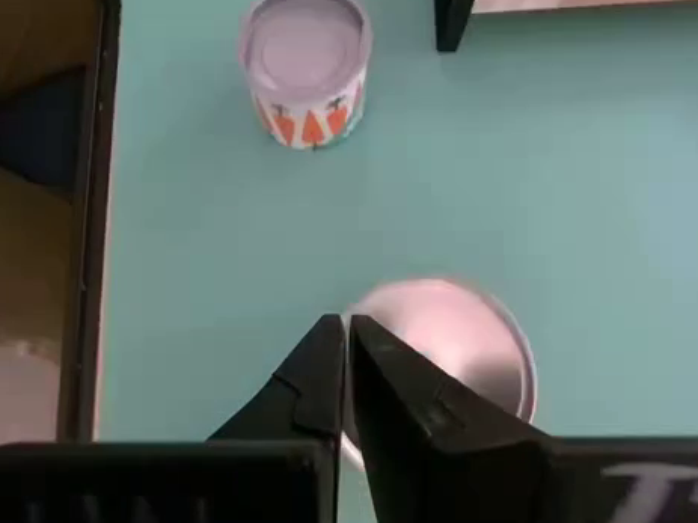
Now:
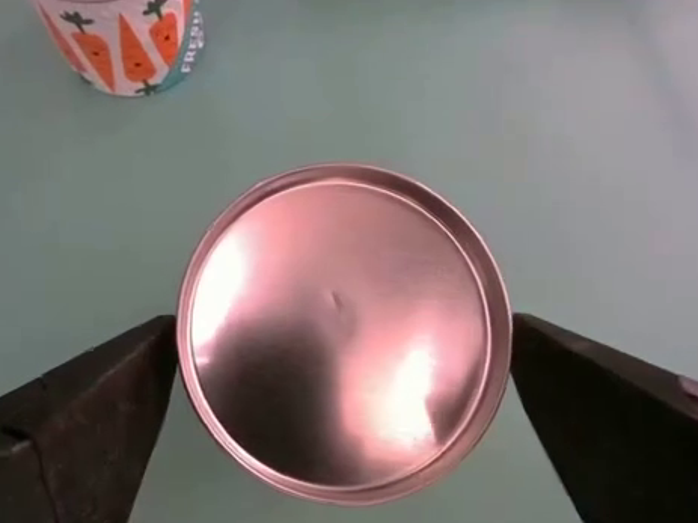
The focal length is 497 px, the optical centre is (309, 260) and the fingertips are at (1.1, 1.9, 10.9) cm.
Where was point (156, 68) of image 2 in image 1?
[324, 136]
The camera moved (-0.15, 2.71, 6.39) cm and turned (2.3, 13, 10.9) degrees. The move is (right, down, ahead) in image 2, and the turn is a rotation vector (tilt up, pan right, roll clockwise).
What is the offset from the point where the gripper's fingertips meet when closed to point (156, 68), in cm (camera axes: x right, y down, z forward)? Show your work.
Same point in image 1: (324, 136)
Lens distortion: small
Corrected for the turn = (324, 136) rotated by (-2.3, -13, -10.9) degrees = (189, 164)
Shift in y = 164 - 68 = 96 px
Pixels from centre = 164 - 260 = -96 px
Depth = (focal length × move down - pixels from centre × move ahead) / shift = (497 × 2.71 - (-96) × 6.39) / 96 = (1346.87 - (-613.44)) / 96 = 1960.31 / 96 = 20.4 cm
Right of the camera ≈ -6.4 cm
Down from the camera ≈ -8.0 cm
From the fingertips = (right, down, depth) - fingertips = (-6.4, -8.0, 20.4) - (1.1, 1.9, 10.9) = (-7.5, -9.9, 9.5) cm
If I closed now, would that point be between the fingertips? no
